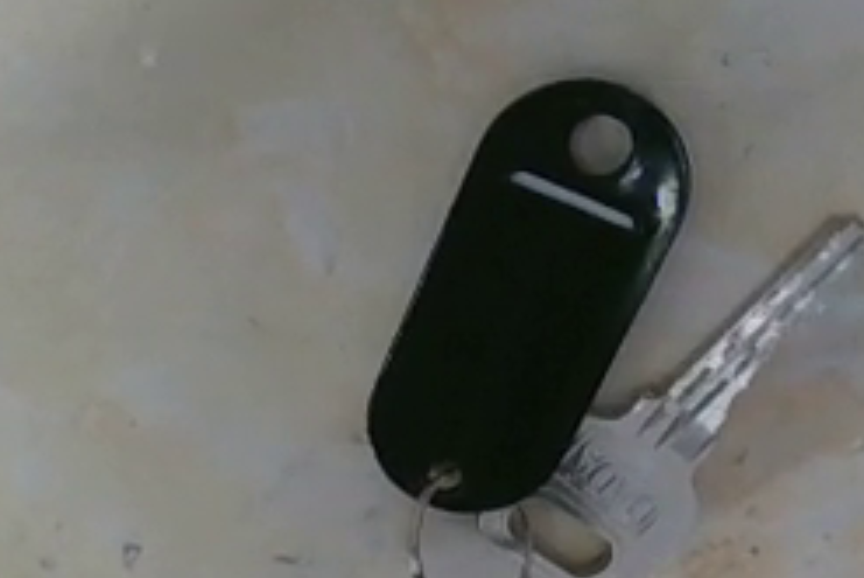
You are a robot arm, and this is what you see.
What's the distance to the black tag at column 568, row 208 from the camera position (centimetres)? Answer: 13.5cm
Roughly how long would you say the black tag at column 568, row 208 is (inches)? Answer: 1.8in
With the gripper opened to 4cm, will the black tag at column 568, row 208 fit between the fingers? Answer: Yes
